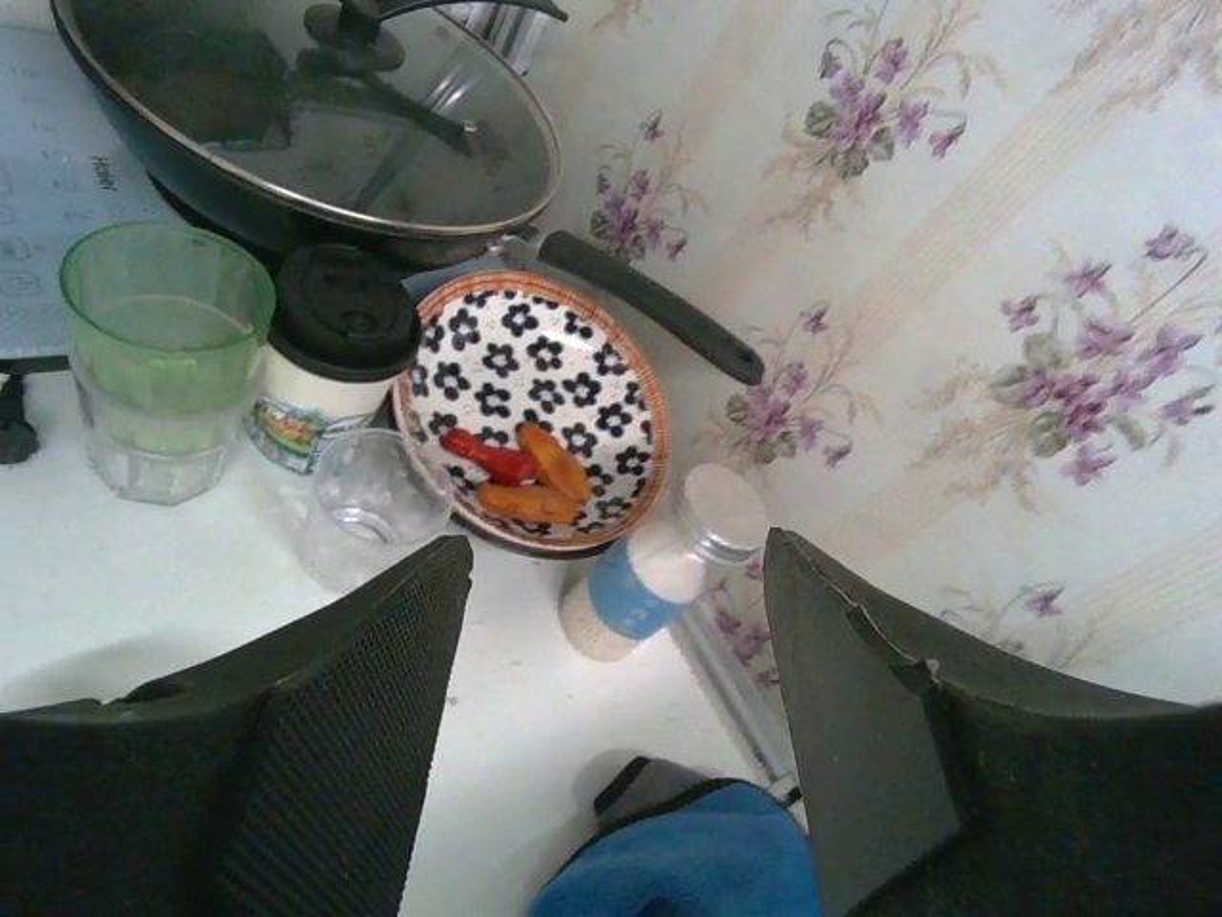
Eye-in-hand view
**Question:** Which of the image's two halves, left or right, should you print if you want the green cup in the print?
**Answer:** Left.

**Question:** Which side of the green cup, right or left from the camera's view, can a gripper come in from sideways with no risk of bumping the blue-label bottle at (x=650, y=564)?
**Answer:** Left.

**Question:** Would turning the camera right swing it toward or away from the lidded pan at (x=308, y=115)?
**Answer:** Away from.

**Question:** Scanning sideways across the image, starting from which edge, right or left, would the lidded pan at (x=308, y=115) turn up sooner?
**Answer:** Left.

